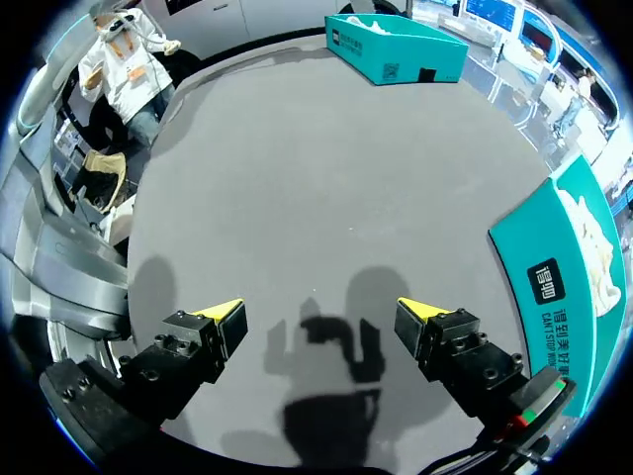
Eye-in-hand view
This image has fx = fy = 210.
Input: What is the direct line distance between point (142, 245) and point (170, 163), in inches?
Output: 7.7
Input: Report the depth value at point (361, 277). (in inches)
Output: 9.4
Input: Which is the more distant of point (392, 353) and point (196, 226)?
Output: point (196, 226)
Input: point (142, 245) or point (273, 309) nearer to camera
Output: point (273, 309)
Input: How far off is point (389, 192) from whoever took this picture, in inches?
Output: 11.0
